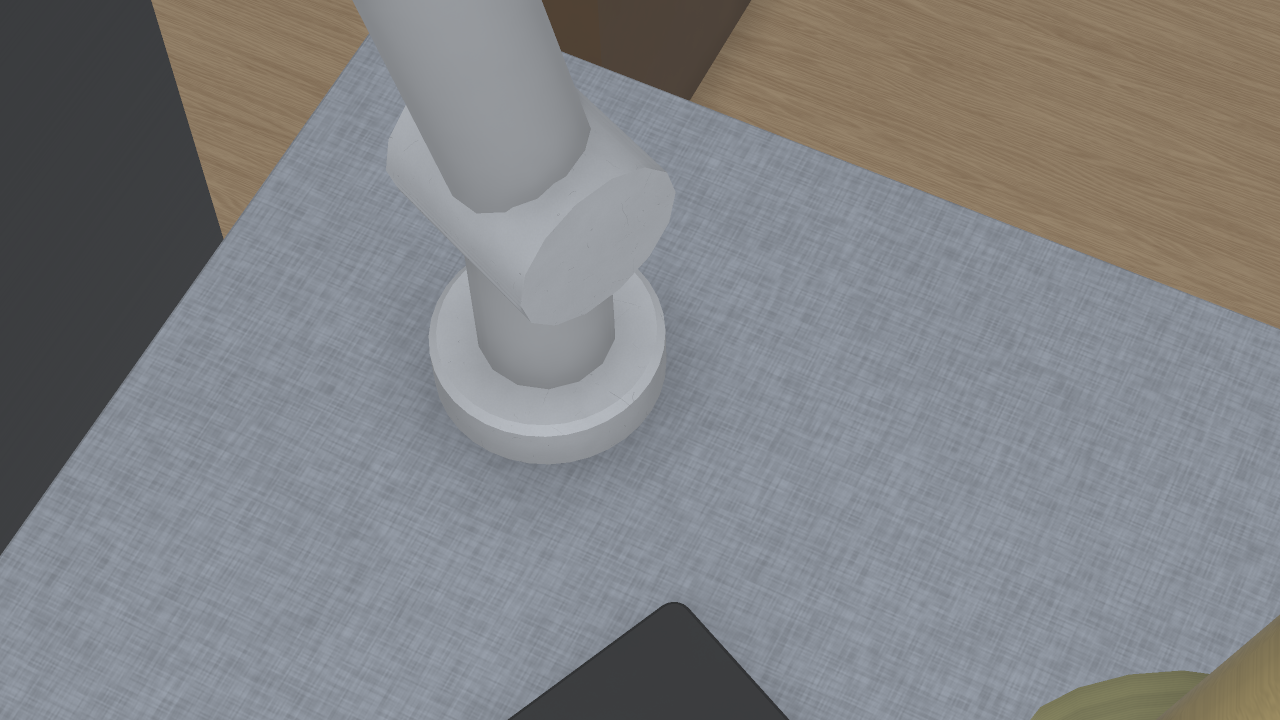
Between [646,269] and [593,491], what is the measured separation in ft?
0.426

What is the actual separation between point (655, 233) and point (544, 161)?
9.5 cm

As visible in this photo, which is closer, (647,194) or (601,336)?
(647,194)

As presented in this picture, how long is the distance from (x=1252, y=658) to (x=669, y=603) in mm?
626

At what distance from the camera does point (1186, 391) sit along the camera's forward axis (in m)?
1.212

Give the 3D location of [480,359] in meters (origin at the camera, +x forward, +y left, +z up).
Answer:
(1.192, 0.077, 0.000)

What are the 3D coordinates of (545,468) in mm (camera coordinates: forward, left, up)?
(1200, 46, -52)

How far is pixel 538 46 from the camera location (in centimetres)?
96.8

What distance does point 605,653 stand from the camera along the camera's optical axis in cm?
113.5

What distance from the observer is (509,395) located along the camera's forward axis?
1181 millimetres

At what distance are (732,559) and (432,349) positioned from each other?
0.177 metres

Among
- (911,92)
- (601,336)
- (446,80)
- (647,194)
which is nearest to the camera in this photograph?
(446,80)

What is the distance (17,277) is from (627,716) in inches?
22.55

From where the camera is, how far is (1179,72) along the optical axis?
2455 millimetres

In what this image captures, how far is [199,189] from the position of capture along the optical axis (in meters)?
1.679

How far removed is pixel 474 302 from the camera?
115.6 centimetres

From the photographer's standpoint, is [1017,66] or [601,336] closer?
[601,336]

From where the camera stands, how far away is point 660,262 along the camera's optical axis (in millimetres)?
1260

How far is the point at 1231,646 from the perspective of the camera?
1.141 meters

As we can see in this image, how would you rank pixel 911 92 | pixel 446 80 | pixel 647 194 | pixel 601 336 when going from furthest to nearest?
pixel 911 92, pixel 601 336, pixel 647 194, pixel 446 80

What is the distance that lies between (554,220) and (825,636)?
0.818 feet

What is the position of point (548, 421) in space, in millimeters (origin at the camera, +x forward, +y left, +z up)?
(1173, 43, -29)

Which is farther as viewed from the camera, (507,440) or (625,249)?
(507,440)
